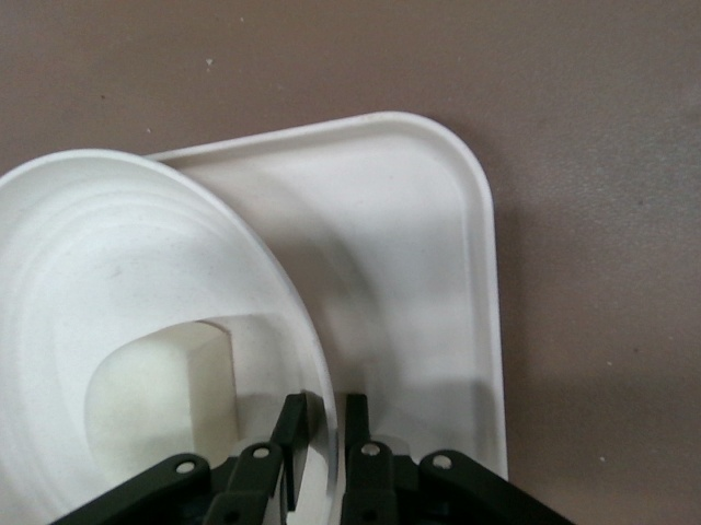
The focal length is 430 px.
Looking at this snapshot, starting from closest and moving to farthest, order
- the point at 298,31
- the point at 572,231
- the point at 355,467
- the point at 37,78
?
the point at 355,467 < the point at 572,231 < the point at 298,31 < the point at 37,78

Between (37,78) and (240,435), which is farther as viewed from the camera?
(37,78)

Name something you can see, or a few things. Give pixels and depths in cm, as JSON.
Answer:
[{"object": "plate", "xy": [99, 252], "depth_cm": 18.0}, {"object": "bun", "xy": [153, 389], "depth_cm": 14.0}, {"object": "tray", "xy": [438, 275], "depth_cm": 14.5}]

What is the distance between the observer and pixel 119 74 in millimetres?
185

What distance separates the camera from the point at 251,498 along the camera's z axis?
3.58 inches

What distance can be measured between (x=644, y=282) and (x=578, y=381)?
37mm

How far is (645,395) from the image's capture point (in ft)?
0.426

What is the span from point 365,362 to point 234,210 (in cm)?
7.9

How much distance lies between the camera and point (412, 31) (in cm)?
14.3

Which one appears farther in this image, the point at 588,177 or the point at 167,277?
the point at 167,277

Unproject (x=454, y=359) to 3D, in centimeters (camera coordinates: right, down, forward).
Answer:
(3.5, 3.3, 14.6)

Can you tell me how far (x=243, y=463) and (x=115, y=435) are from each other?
2.32 inches

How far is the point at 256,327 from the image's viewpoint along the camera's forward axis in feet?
0.543

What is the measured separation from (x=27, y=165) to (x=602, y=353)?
8.31 inches

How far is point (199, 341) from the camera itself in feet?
0.500

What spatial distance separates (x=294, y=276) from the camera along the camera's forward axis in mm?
163

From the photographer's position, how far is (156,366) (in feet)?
0.460

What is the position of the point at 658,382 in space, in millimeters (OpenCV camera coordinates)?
(93, 36, 128)
